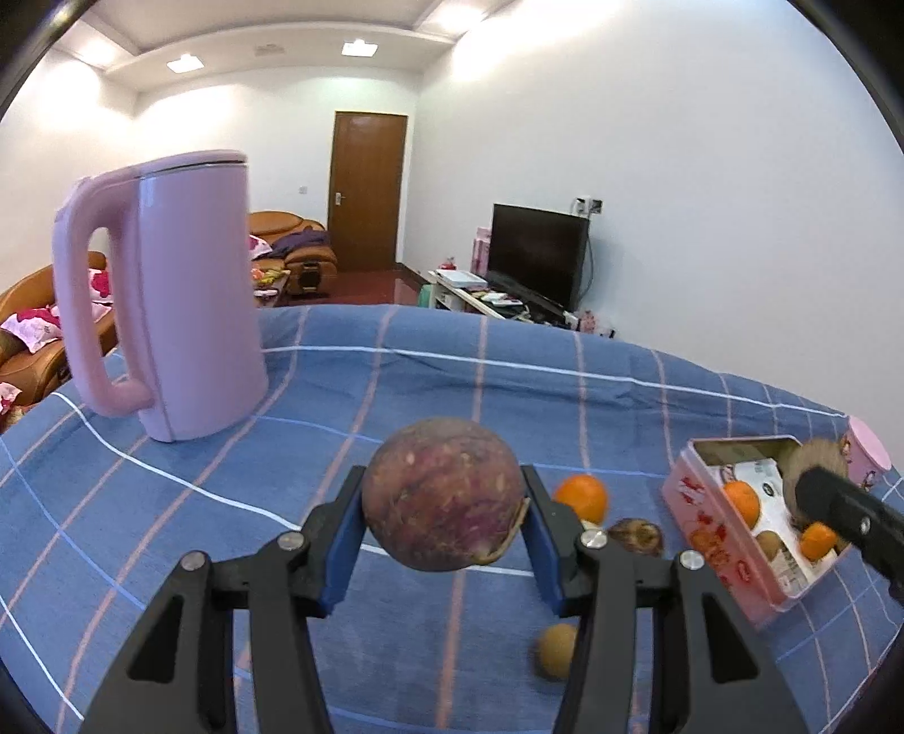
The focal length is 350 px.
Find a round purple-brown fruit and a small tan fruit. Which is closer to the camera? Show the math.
Round purple-brown fruit: at (442, 494), depth ≈ 8.3 cm
Small tan fruit: at (557, 651), depth ≈ 11.0 cm
Comparison: 8.3 < 11.0
Answer: round purple-brown fruit
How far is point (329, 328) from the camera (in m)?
0.317
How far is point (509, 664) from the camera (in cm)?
11.8
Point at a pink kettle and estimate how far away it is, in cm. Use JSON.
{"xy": [187, 294], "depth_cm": 18.3}
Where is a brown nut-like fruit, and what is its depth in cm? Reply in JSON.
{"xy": [637, 537], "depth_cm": 16.5}
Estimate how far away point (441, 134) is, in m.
2.724
